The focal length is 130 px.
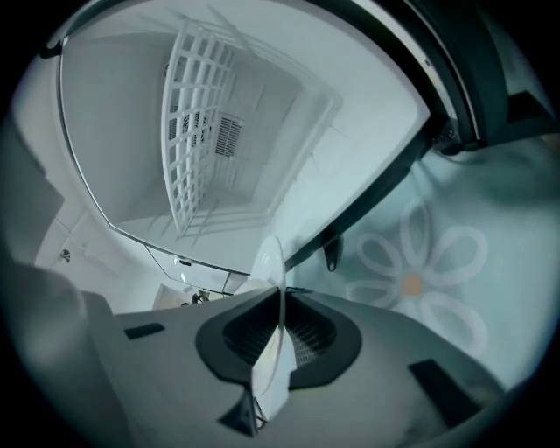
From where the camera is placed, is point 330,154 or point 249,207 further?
point 249,207

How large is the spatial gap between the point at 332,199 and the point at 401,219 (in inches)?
3.06

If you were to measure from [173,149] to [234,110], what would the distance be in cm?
19.6

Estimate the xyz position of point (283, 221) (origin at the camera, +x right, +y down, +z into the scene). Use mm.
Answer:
(4, -2, 286)

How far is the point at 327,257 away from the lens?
0.588ft

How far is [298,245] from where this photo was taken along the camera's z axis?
0.20 meters

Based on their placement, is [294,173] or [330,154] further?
[294,173]

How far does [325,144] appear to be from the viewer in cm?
19.5

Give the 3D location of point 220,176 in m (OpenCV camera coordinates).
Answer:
(-0.165, -0.128, 0.335)

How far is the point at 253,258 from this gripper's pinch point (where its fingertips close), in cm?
21.4

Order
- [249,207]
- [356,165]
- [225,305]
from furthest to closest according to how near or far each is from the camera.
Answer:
1. [249,207]
2. [356,165]
3. [225,305]

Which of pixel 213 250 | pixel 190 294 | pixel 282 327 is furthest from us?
pixel 190 294

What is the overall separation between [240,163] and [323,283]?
0.32 meters

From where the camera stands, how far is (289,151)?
28.6 cm

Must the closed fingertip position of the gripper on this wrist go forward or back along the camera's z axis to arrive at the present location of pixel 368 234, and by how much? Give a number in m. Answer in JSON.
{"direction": "forward", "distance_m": 0.029}

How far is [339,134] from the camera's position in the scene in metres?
0.16

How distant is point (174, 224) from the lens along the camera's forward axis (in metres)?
0.27

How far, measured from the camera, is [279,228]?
296mm

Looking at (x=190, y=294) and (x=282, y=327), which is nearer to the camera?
(x=282, y=327)

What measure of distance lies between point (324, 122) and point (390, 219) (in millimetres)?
213

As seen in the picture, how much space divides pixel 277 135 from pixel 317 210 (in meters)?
0.20

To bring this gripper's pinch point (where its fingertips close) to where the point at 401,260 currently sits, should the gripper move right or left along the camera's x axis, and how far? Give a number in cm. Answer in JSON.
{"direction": "right", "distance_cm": 11.7}

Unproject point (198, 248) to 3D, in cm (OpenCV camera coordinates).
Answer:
(-18.5, 5.9, 26.5)

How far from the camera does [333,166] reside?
0.522 feet

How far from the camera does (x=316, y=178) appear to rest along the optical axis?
0.20m

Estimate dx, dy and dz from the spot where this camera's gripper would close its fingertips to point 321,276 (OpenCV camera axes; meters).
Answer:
(0.070, 0.030, 0.085)
